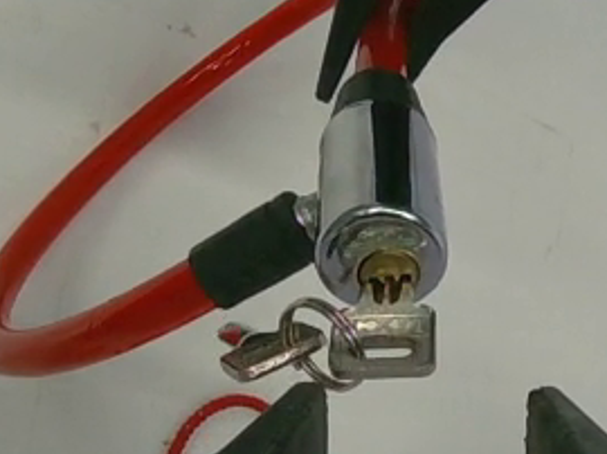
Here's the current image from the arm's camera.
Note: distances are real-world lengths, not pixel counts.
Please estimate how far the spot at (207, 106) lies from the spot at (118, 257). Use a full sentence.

Between the spot at (207, 106) and the spot at (118, 257), the distance is 7.7 centimetres.

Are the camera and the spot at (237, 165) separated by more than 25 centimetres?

yes

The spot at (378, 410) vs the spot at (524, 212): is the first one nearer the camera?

yes

